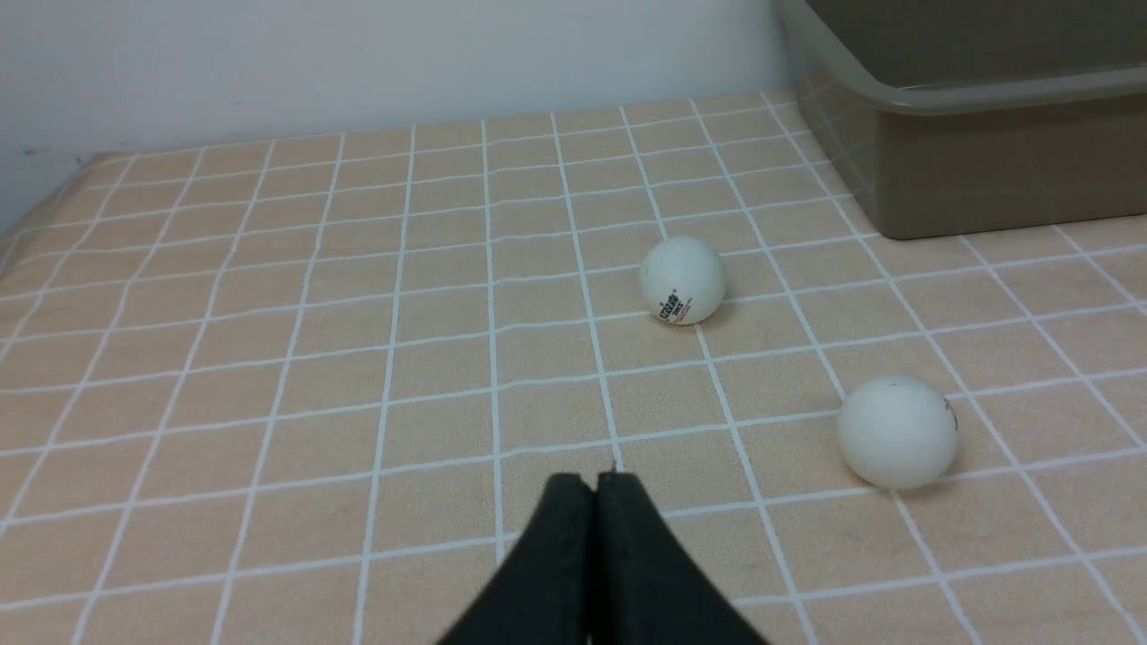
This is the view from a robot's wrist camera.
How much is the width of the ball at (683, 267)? Roughly 3.8 cm
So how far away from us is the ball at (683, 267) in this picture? Roughly 35.4 cm
